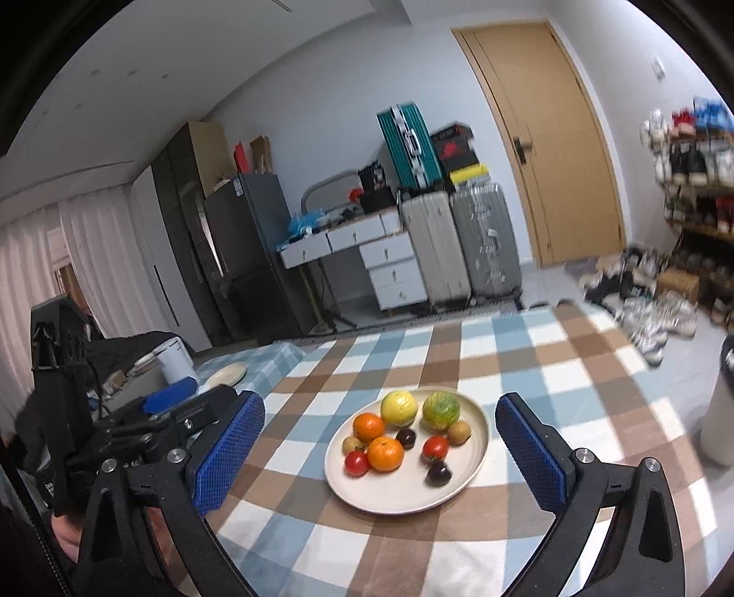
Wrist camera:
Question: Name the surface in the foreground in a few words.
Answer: A table with a checked tablecloth

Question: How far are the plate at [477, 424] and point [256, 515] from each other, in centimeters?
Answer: 30.0 cm.

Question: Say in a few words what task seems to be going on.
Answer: Picking up or arranging fruit

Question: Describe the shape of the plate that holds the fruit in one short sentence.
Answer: The plate is round.

